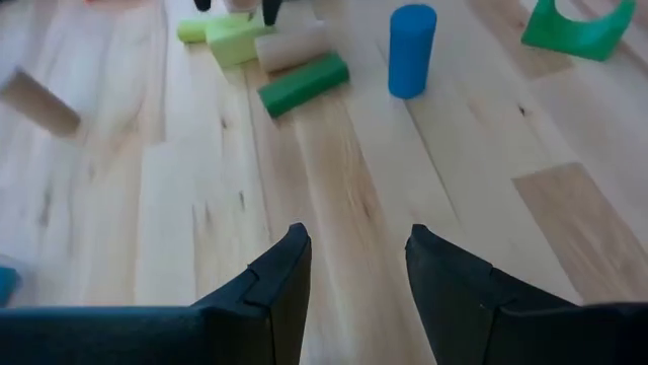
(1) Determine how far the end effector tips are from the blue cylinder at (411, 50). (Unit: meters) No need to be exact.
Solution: 0.16 m
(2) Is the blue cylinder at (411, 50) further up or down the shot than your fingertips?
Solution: up
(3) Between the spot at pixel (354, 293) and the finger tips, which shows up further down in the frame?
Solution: the spot at pixel (354, 293)
